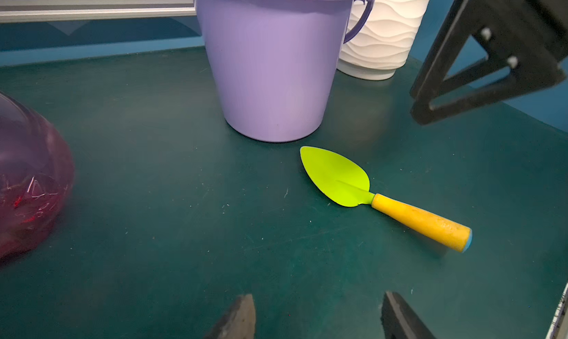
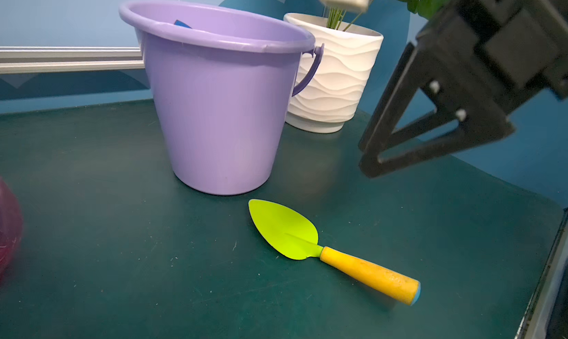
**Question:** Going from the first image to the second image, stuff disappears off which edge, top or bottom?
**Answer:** Bottom.

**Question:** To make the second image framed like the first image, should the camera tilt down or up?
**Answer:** Down.

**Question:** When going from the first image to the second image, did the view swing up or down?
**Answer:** Up.

